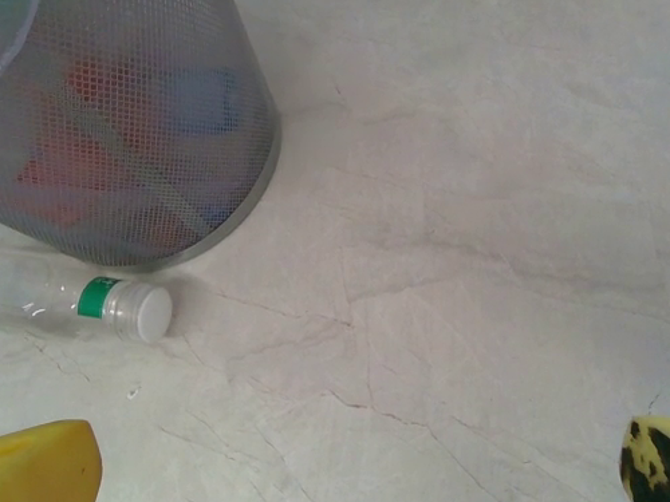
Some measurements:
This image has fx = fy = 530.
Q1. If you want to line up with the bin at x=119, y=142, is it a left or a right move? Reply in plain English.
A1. To center on the bin at x=119, y=142, the arm must translate left.

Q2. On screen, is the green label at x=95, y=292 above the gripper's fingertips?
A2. Yes.

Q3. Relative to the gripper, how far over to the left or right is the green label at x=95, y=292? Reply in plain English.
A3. The off-center distance of the green label at x=95, y=292 from the gripper centerline is 17.1 centimeters left.

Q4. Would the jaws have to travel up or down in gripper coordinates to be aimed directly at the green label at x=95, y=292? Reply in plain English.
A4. In the end effector's frame, pointing straight at the green label at x=95, y=292 requires the gripper to move down.

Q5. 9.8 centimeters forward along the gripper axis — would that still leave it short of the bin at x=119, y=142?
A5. Yes

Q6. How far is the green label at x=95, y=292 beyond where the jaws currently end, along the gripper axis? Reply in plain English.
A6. Projected onto the approach axis, the distance from the fingertips to the green label at x=95, y=292 comes to 23.0 centimeters.

